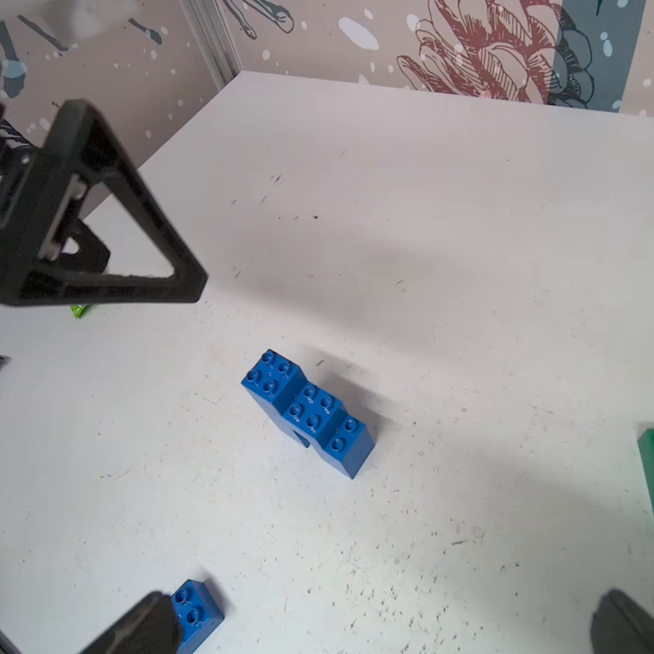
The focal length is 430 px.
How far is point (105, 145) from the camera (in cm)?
14.5
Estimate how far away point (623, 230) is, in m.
0.41
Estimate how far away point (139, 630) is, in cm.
8.2
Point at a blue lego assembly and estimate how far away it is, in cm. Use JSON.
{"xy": [306, 410], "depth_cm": 30.2}
